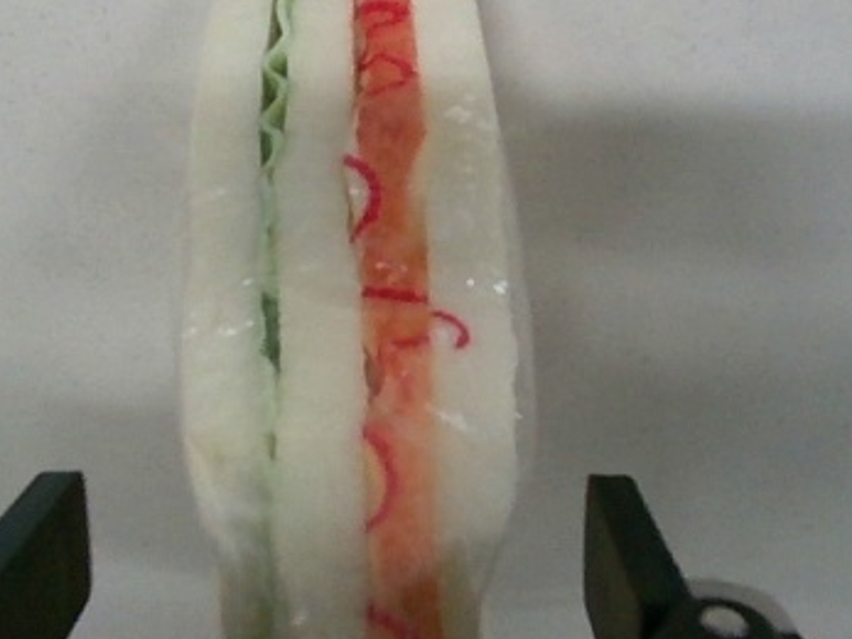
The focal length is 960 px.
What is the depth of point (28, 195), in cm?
20.4
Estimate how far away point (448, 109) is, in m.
0.160
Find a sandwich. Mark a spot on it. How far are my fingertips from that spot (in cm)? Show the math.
Where the fingertips would meet: pixel (343, 497), depth ~ 16.3 cm
Sandwich: pixel (352, 355), depth ~ 13.9 cm
Ahead = object depth - fingertip depth = 13.9 - 16.3 = -2.4 cm
Right of the fingertips ~ 0.3 cm
Down from the fingertips ~ -2.9 cm
Total distance = sqrt(ahead**2 + right**2 + down**2) = sqrt((-2.4)**2 + 0.3**2 + (-2.9)**2) = 3.8 cm
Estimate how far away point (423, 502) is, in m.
0.128
